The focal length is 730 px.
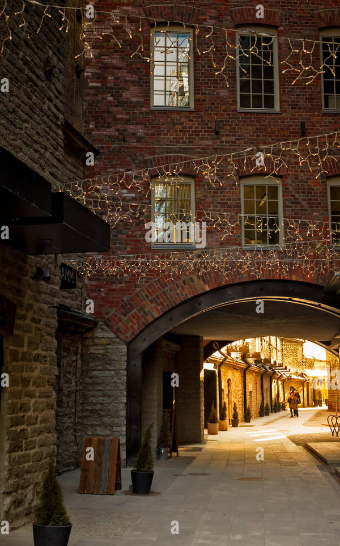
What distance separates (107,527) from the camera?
843 cm

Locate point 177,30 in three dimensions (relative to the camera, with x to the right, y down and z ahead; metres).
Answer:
(0.15, -5.19, 15.56)

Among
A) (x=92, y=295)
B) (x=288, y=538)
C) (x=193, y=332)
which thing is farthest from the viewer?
(x=193, y=332)

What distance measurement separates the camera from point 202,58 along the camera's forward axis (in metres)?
15.5

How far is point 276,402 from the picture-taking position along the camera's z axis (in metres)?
48.2

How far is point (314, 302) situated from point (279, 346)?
116ft

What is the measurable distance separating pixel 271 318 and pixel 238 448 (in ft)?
11.4

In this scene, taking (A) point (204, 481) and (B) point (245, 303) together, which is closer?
(A) point (204, 481)

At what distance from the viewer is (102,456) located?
1099cm

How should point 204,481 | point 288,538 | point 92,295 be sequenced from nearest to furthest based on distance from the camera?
point 288,538, point 204,481, point 92,295

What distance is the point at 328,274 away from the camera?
14.6 metres

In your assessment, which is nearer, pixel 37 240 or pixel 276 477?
pixel 37 240

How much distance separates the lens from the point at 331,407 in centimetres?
4637

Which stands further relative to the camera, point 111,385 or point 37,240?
point 111,385

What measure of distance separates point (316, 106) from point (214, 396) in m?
13.1

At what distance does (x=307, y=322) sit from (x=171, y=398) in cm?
422

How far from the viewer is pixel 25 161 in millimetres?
8741

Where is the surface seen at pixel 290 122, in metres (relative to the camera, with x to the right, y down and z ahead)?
(2.54, -3.17, 15.32)

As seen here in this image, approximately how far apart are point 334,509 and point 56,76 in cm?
693

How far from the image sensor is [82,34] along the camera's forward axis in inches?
599

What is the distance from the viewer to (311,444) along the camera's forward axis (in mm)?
19417

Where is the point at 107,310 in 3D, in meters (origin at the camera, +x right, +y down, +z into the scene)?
(-1.26, 0.75, 14.69)

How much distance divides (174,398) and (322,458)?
5.78 m
